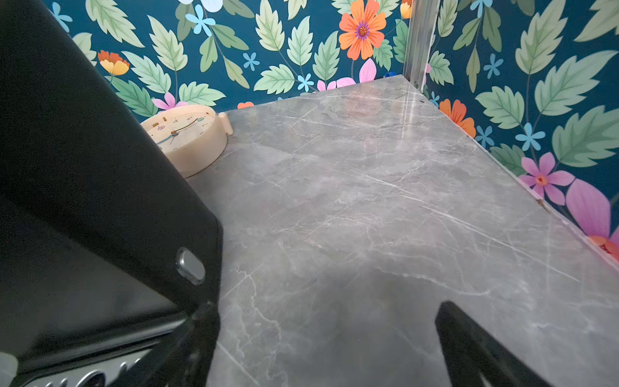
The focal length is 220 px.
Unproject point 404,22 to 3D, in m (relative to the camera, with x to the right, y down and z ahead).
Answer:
(0.165, -0.277, 0.368)

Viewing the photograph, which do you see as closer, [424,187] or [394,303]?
[394,303]

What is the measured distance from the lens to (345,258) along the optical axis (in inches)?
7.74

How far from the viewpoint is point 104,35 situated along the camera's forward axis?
1.105 ft

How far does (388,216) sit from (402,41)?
13.36 inches

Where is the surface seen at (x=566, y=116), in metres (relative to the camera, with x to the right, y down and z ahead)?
(0.271, -0.076, 0.216)

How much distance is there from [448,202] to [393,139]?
113mm

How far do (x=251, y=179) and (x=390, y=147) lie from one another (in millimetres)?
184

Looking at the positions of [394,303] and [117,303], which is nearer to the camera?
[117,303]

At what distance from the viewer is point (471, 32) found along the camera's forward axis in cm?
30.4

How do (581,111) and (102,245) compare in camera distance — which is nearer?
(102,245)

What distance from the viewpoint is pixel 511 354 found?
61 mm

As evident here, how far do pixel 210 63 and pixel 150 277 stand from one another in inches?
14.06

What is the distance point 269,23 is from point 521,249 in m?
0.418

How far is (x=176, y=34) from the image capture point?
1.133 ft

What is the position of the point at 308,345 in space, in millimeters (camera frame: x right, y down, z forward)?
(0, 100, 160)

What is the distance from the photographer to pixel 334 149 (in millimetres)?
300

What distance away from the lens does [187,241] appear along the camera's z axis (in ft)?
0.541

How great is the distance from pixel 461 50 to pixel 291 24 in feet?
0.885

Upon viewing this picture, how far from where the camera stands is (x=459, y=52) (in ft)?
1.079

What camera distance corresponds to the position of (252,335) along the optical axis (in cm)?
17.0

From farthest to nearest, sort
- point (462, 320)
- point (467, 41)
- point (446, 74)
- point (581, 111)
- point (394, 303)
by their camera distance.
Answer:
point (446, 74), point (467, 41), point (581, 111), point (394, 303), point (462, 320)

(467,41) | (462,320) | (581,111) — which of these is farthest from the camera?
(467,41)
